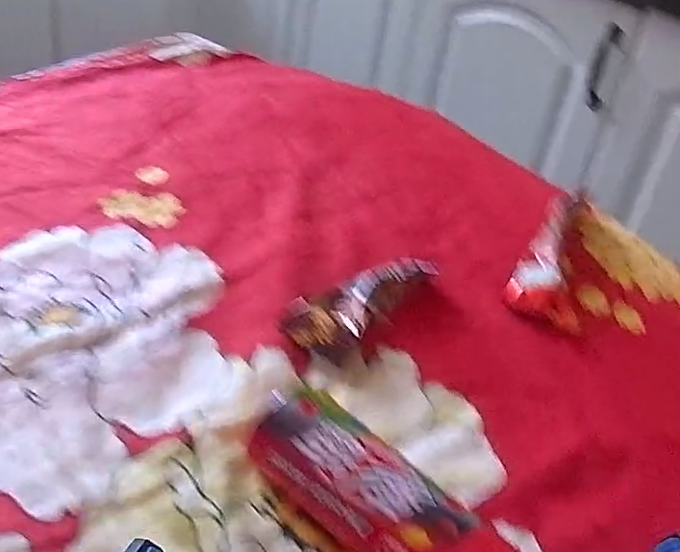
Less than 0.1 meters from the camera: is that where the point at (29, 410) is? no
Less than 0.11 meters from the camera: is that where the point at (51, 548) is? no
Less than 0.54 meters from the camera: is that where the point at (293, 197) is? yes
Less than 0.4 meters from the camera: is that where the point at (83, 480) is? yes
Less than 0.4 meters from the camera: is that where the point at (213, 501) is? yes
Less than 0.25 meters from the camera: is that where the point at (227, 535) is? yes
